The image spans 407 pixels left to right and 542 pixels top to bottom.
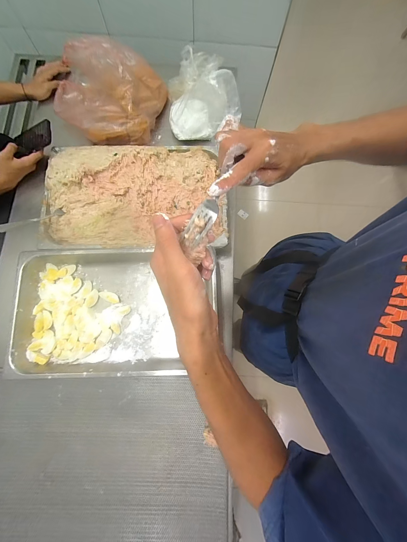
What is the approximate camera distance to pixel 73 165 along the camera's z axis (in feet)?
2.13

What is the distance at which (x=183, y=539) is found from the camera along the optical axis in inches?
20.92

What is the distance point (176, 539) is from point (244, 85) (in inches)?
79.32

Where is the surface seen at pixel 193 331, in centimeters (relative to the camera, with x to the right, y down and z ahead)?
(-1.0, 6.1, 22.2)

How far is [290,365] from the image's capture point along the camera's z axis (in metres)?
0.38

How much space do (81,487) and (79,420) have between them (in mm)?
164

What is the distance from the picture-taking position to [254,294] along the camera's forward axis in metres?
0.58

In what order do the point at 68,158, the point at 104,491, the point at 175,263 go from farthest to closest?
the point at 68,158 → the point at 104,491 → the point at 175,263

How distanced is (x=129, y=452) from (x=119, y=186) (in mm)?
724

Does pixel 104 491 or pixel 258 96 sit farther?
pixel 258 96

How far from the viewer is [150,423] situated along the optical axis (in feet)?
1.91

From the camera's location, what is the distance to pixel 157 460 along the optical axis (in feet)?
1.88

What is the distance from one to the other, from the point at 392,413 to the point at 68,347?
66.9 centimetres

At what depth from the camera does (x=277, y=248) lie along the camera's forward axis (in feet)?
1.90

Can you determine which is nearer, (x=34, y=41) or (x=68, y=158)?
(x=68, y=158)

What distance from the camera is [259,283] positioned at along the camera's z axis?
58.1 cm

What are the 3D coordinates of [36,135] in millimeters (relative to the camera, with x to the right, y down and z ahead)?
(-524, -426, 700)

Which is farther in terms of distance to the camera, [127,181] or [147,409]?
[127,181]

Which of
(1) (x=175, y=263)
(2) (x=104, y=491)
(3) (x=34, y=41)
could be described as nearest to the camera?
(1) (x=175, y=263)

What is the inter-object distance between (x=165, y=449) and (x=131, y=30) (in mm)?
1874

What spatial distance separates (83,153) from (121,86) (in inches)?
9.26

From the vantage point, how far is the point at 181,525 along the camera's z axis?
540mm

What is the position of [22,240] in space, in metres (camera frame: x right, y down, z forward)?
(-0.546, -0.093, 0.670)
